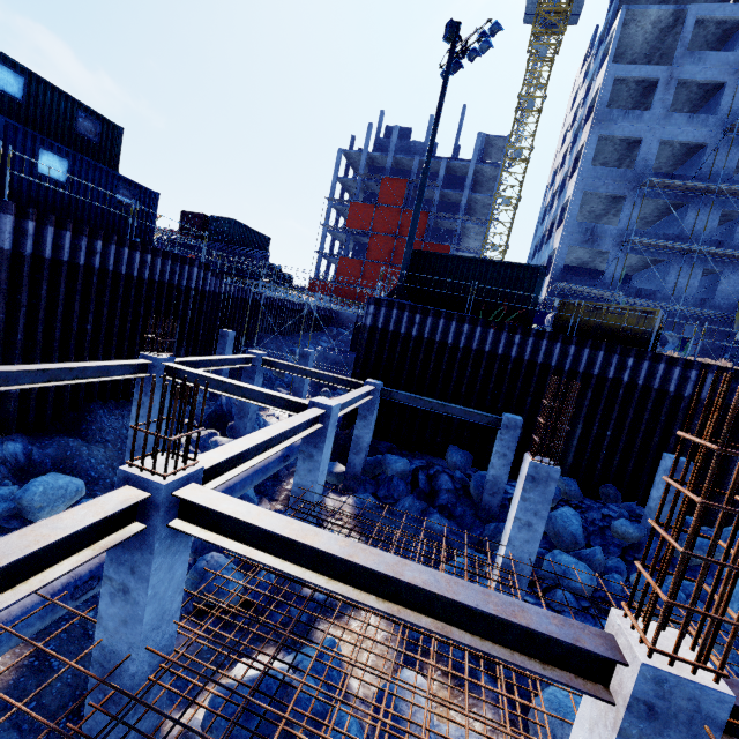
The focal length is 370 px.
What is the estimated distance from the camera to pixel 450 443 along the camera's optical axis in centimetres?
1537

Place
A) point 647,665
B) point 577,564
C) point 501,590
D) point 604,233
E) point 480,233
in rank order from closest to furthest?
point 647,665 < point 501,590 < point 577,564 < point 604,233 < point 480,233

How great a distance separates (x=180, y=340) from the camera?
1688 cm

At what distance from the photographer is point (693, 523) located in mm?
2705

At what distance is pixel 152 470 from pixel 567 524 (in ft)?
39.9

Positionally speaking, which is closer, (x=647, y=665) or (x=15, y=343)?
(x=647, y=665)

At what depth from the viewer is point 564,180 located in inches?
1355

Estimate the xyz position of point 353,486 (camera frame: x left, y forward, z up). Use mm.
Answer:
(589, 13969, -4431)

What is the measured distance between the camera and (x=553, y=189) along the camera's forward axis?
38438 mm

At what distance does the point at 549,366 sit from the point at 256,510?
13.3 meters

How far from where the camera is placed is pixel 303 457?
8.90 meters

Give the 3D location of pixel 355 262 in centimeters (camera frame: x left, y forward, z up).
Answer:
(214, 5472, 1582)

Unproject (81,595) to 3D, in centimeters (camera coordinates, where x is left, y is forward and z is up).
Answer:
(432, 555, -339)

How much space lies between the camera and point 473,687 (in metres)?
7.41

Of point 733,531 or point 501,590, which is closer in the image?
point 733,531

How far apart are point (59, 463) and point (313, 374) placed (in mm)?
8223

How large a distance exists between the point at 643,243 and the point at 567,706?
29.0 meters

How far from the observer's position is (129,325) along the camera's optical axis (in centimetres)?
1412

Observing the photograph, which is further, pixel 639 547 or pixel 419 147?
pixel 419 147

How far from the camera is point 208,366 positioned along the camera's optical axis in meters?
12.2

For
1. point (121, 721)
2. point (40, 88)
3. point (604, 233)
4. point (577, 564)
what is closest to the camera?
point (121, 721)

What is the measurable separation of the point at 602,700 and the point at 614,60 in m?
43.6

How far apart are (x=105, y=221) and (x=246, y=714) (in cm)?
1692
